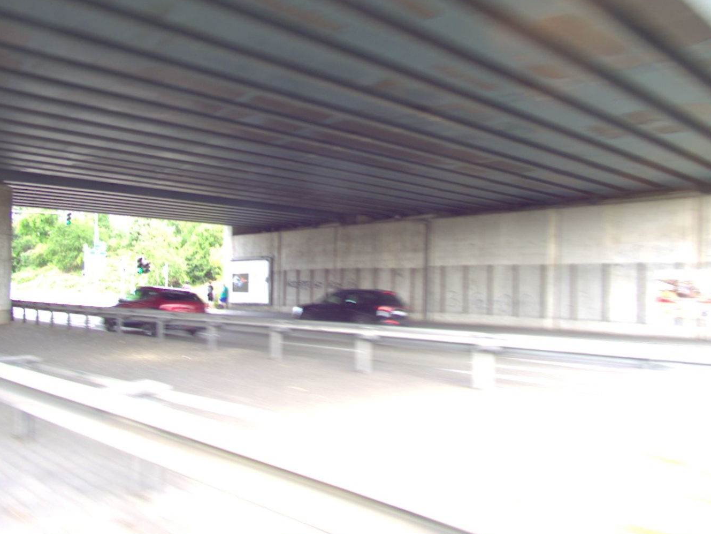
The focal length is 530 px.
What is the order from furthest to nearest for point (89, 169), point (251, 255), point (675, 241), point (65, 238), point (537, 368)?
point (65, 238)
point (251, 255)
point (675, 241)
point (89, 169)
point (537, 368)

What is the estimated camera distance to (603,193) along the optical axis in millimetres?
20442

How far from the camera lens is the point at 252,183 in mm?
18665

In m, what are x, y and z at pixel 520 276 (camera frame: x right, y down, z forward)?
(6.37, 0.38, 21.78)

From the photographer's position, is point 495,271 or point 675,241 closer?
point 675,241

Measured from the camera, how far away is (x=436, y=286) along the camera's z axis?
78.9ft

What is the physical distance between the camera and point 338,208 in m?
25.2

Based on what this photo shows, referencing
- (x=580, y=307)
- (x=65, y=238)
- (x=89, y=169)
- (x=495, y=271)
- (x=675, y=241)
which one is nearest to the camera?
(x=89, y=169)

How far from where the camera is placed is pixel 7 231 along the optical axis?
17.3 meters

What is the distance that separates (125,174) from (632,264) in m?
17.5

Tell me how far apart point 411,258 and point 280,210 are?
266 inches

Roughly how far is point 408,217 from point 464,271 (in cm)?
414

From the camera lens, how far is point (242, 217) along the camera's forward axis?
28.2 m

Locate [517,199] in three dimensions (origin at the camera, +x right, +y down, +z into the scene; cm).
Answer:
(621, -253, 2177)

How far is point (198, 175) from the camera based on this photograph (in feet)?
57.3

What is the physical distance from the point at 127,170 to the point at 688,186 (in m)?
18.3

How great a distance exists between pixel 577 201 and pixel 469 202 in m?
4.18

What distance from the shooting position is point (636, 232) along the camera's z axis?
19477 millimetres

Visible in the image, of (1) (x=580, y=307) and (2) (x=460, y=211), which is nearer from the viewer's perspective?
(1) (x=580, y=307)

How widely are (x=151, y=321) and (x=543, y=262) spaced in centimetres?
1485

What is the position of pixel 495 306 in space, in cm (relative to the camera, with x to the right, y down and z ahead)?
(557, 156, 2238)

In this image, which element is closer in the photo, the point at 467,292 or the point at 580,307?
the point at 580,307

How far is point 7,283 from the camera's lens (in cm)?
1727
